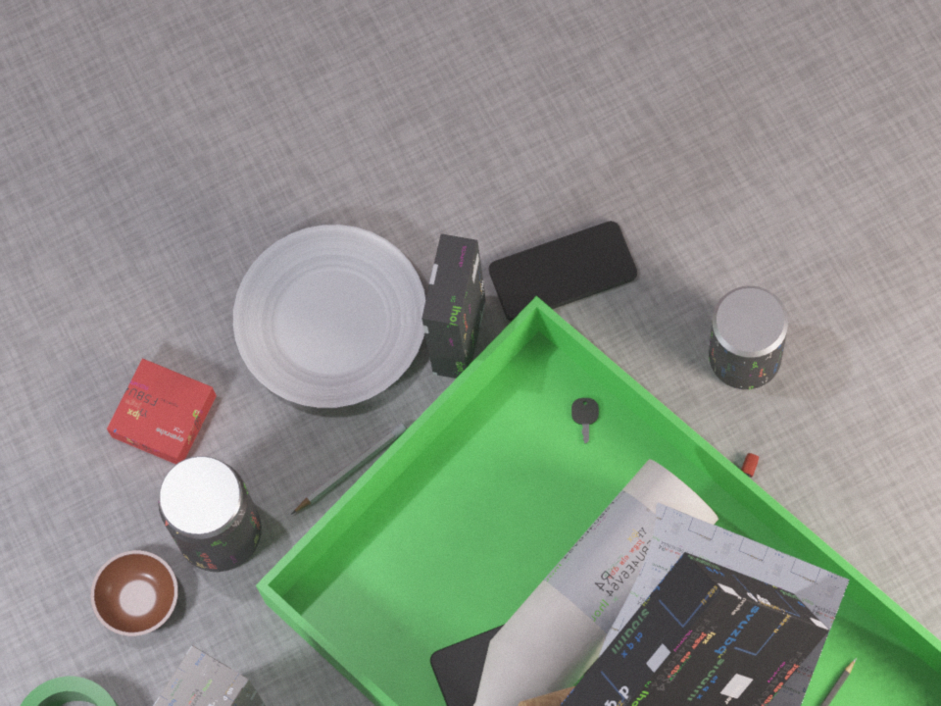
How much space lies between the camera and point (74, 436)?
267.3cm

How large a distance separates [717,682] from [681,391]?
42.0 centimetres

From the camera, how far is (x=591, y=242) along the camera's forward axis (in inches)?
106.45

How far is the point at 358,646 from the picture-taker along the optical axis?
101.71 inches

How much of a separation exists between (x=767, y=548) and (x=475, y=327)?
16.05 inches

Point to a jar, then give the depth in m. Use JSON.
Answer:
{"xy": [210, 514], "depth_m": 2.500}

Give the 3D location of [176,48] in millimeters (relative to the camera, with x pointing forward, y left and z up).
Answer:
(2810, 314, 326)

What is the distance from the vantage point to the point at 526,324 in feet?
8.620

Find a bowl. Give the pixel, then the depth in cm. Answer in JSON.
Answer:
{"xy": [133, 592], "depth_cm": 261.2}

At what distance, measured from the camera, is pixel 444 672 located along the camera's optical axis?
2562 millimetres

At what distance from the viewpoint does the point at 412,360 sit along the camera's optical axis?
2.655 metres

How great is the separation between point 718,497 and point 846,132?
41.9 cm

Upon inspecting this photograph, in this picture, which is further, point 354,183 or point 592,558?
point 354,183

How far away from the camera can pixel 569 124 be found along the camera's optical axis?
2758mm

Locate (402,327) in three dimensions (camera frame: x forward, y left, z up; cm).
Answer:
(268.1, 7.0, 2.6)

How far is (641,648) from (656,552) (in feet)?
0.748

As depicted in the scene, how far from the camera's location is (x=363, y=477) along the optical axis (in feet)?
8.415

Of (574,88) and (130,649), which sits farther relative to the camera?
(574,88)
